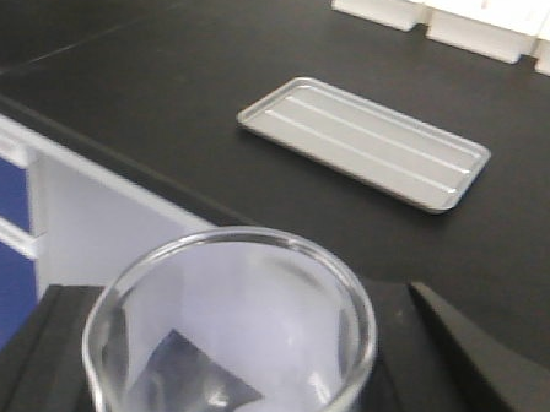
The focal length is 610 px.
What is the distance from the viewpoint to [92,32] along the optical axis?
0.81 meters

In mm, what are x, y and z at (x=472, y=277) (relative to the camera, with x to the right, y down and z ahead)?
(157, 57, 506)

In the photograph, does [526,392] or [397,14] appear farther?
[397,14]

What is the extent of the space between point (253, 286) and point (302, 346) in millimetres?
15

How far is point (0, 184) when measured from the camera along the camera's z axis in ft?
2.43

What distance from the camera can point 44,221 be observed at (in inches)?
29.80

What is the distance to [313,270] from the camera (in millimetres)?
121

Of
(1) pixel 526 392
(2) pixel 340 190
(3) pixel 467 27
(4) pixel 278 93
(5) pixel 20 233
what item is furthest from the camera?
(3) pixel 467 27

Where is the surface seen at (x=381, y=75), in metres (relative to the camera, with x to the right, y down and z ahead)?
(0.137, -0.170, 0.789)

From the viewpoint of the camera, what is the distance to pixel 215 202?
0.54 meters

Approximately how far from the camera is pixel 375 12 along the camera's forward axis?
0.94 metres

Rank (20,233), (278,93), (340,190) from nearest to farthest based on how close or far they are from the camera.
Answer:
(340,190) < (278,93) < (20,233)

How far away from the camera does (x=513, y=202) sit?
0.60 metres

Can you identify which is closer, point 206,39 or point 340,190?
point 340,190

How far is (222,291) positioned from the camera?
0.416 feet

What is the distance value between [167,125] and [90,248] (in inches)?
9.02

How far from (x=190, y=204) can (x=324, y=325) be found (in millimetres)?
441

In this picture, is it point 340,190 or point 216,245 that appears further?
point 340,190

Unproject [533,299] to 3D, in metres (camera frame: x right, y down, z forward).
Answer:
(0.200, 0.072, 0.495)

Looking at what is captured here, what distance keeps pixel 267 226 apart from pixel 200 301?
0.39 metres

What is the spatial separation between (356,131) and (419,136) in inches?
2.68

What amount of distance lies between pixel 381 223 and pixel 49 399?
47.5 cm

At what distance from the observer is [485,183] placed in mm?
621
